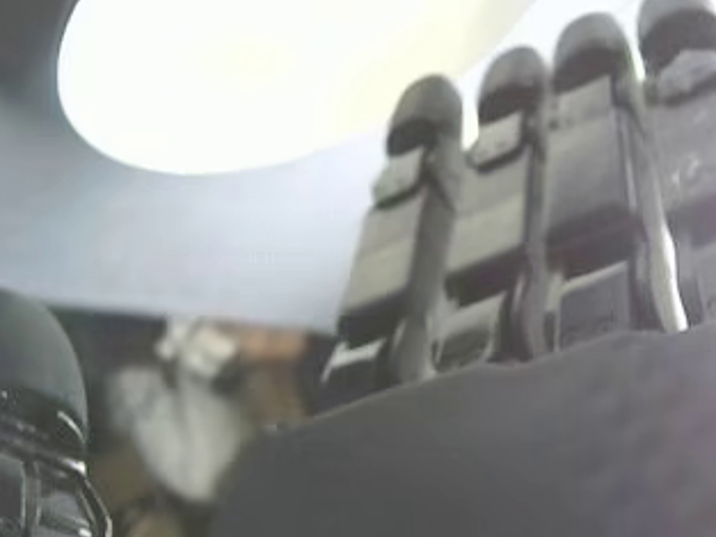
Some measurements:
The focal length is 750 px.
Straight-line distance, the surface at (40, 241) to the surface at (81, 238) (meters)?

The distance is about 0.02 meters.

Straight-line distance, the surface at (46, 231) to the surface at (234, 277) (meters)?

The distance is about 0.17 meters.

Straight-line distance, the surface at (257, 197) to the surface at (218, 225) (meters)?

The distance is about 0.03 meters.

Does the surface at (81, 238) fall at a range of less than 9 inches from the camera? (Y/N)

N

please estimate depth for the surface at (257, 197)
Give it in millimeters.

It's roughly 445 millimeters from the lens.

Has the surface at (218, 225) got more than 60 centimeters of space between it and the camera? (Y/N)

N

